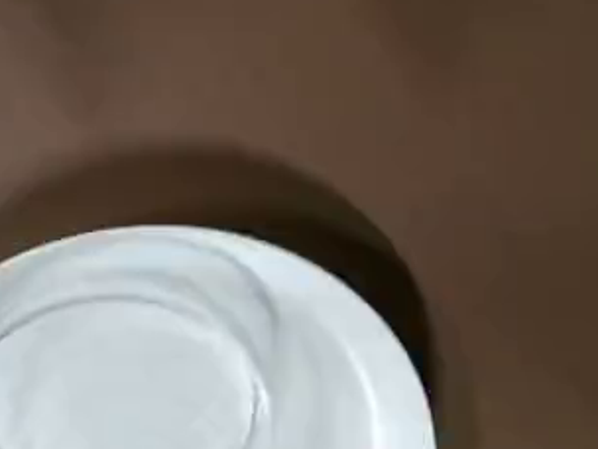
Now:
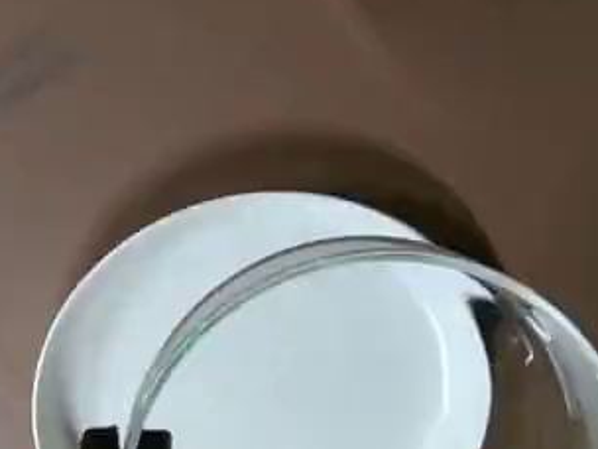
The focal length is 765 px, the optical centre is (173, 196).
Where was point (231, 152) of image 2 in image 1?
[73, 179]
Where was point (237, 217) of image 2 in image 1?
[86, 262]
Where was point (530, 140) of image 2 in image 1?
[445, 138]
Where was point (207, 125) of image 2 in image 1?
[39, 146]
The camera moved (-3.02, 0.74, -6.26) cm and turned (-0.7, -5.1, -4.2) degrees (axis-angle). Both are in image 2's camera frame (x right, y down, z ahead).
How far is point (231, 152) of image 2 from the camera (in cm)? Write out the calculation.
Match in image 1: (73, 179)
Lens distortion: small
With the camera's turn undone = (73, 179) rotated by (0.7, 5.1, 4.2) degrees = (143, 165)
Disparity in x = 143 − 231 = -88 px
Pixels from centre = 143 − 173 = -30 px
Depth = (focal length × move right − pixels from centre × move ahead) / disparity = (765 × (-3.02) − (-30) × (-6.26)) / (-88) = (-2310.3 − 187.8) / (-88) = -2498.1 / (-88) = 28.4 cm
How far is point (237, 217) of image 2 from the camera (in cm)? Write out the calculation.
Match in image 1: (86, 262)
Lens distortion: small
With the camera's turn undone = (86, 262) rotated by (0.7, 5.1, 4.2) degrees = (150, 248)
Disparity in x = 150 − 237 = -87 px
Pixels from centre = 150 − 173 = -23 px
Depth = (focal length × move right − pixels from centre × move ahead) / disparity = (765 × (-3.02) − (-23) × (-6.26)) / (-87) = (-2310.3 − 143.98) / (-87) = -2454.28 / (-87) = 28.2 cm
